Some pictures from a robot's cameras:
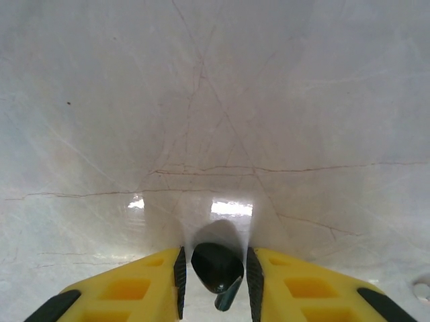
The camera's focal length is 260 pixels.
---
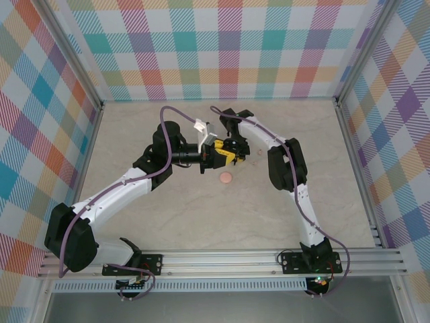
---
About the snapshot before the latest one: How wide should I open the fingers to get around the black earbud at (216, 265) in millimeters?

approximately 15 mm

